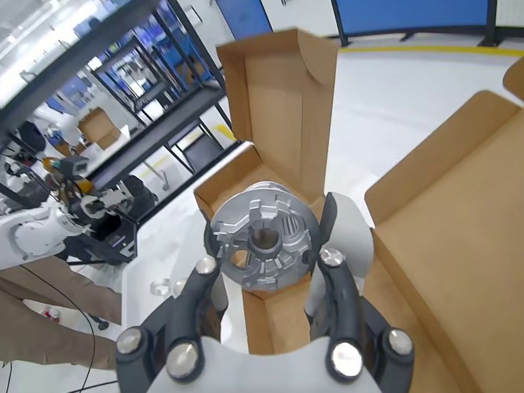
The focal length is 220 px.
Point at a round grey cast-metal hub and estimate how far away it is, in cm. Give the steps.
Location: (264, 229)
Opposite edges: (227, 201), (302, 276)
Size in the image = √((302 − 227)² + (276 − 201)²) = 106 px
Actual size ≈ 5.5 cm
Depth = focal length × actual size ÷ size in the image = 220 × 5.5 ÷ 106 = 11.4 cm
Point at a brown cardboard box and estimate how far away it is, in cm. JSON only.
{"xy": [278, 77], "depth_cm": 38.2}
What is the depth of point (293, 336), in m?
0.319
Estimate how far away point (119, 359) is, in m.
0.063
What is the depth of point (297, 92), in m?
0.345
